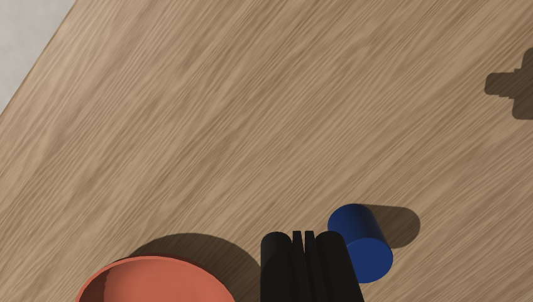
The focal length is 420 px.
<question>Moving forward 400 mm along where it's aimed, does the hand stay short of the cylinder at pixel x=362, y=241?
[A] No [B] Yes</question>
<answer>A</answer>
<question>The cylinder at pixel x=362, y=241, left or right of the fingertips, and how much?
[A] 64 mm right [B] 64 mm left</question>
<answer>A</answer>
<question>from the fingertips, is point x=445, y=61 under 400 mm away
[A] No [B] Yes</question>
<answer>B</answer>
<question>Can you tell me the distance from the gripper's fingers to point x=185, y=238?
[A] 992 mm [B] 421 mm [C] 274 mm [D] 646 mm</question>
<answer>C</answer>
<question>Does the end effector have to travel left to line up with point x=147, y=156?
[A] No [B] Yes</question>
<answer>B</answer>
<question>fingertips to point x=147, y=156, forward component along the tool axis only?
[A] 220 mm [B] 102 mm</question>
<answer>A</answer>
